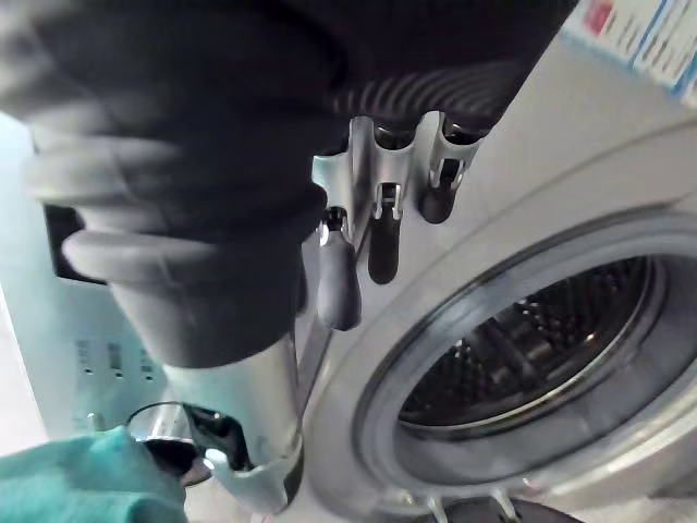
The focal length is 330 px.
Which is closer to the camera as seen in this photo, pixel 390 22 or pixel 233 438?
pixel 390 22

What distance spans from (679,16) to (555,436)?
46.1 centimetres

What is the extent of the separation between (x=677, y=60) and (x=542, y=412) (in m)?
0.424

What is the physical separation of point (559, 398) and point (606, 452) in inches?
3.38

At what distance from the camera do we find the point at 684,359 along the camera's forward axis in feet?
1.083

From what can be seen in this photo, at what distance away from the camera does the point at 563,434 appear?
1.370ft

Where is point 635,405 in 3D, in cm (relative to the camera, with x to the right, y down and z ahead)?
(34.7, 15.7, 38.1)

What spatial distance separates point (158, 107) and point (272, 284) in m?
0.032

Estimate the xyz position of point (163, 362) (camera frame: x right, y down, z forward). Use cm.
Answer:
(-3.4, 1.7, 6.3)

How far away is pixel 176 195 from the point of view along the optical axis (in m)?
0.048

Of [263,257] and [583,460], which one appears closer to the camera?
[263,257]

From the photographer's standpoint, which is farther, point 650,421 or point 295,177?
point 650,421

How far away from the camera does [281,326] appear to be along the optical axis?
0.066m

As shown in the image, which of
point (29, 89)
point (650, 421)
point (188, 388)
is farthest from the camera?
point (650, 421)

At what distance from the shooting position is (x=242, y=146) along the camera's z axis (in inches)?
1.89

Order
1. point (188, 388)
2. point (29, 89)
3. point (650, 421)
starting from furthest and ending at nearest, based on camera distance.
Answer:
point (650, 421), point (188, 388), point (29, 89)

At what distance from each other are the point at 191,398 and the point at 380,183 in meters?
0.104

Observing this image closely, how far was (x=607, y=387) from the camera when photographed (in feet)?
1.293

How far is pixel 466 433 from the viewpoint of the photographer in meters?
0.442

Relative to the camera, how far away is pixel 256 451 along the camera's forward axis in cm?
7.2

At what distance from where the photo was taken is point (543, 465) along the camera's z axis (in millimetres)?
408

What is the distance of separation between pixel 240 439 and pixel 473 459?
0.437 metres

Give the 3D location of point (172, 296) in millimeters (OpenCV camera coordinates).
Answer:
(-28, 4, 54)
